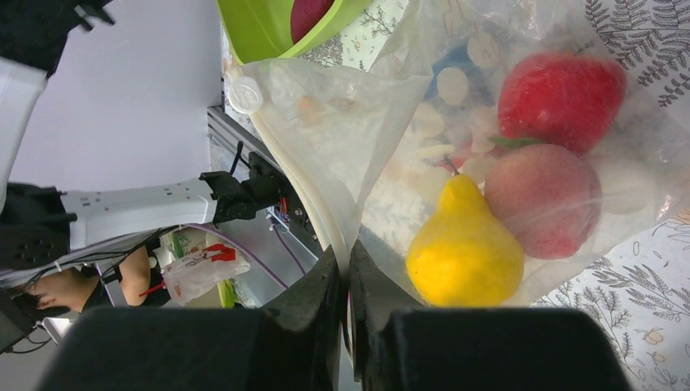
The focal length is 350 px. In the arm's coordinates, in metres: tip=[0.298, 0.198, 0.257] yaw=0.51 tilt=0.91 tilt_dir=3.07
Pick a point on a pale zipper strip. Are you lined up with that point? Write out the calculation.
Pale zipper strip: at (305, 192)
Spot straight below the gripper: (514, 159)
Error right in the image ≈ -0.011 m
Error up in the image ≈ 0.023 m, ignoring height (the point only appears below the landing spot because of the viewpoint)
Image right, in the arm's axes = (cos(yaw), sin(yaw)) = (cos(0.51), sin(0.51)) = (0.873, 0.488)
Image up, in the arm's axes = (-sin(yaw), cos(yaw)) = (-0.488, 0.873)
Move = error right × image right + error up × image up = -0.011 × (0.873, 0.488) + 0.023 × (-0.488, 0.873) = (-0.021, 0.015) m
Goal = tip + move = (0.298, 0.198) + (-0.021, 0.015) = (0.277, 0.213) m
Distance to move = √((-0.021)² + 0.015²) = 0.026 m
Lined up (within 0.02 m)? 0.026 ≥ 0.02, so no
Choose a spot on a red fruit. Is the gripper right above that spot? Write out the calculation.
Red fruit: at (561, 90)
Spot straight below the gripper: (514, 159)
Error right in the image ≈ 0.013 m
Error up in the image ≈ 0.046 m
Image right, in the arm's axes = (cos(yaw), sin(yaw)) = (cos(0.51), sin(0.51)) = (0.873, 0.488)
Image up, in the arm's axes = (-sin(yaw), cos(yaw)) = (-0.488, 0.873)
Move = error right × image right + error up × image up = 0.013 × (0.873, 0.488) + 0.046 × (-0.488, 0.873) = (-0.011, 0.047) m
Goal = tip + move = (0.298, 0.198) + (-0.011, 0.047) = (0.287, 0.245) m
Distance to move = √((-0.011)² + 0.047²) = 0.048 m
Lined up (within 0.02 m)? 0.048 ≥ 0.02, so no
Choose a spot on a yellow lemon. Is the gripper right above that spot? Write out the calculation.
Yellow lemon: at (463, 253)
Spot straight below the gripper: (514, 159)
Error right in the image ≈ 0.007 m, ignoring height (the point only appears left of the landing spot because of the viewpoint)
Error up in the image ≈ -0.044 m
Image right, in the arm's axes = (cos(yaw), sin(yaw)) = (cos(0.51), sin(0.51)) = (0.873, 0.488)
Image up, in the arm's axes = (-sin(yaw), cos(yaw)) = (-0.488, 0.873)
Move = error right × image right + error up × image up = 0.007 × (0.873, 0.488) + (-0.044) × (-0.488, 0.873) = (0.028, -0.035) m
Goal = tip + move = (0.298, 0.198) + (0.028, -0.035) = (0.326, 0.163) m
Distance to move = √(0.028² + (-0.035)²) = 0.045 m
Lined up (within 0.02 m)? 0.045 ≥ 0.02, so no
